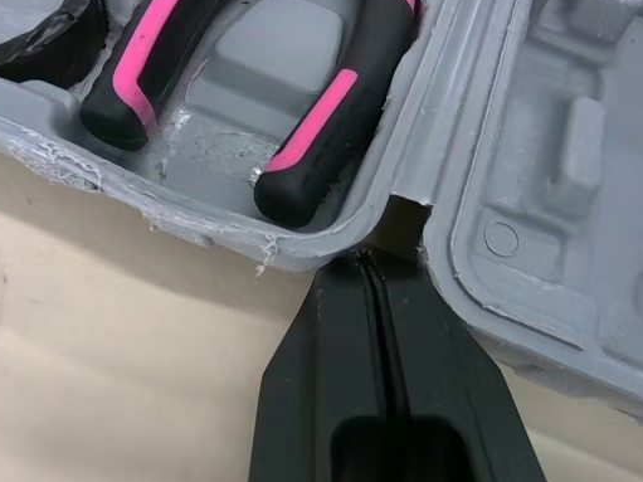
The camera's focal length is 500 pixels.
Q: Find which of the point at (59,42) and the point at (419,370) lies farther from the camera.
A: point at (59,42)
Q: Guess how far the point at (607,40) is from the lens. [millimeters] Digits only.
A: 122
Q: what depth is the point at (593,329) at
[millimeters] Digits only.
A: 82
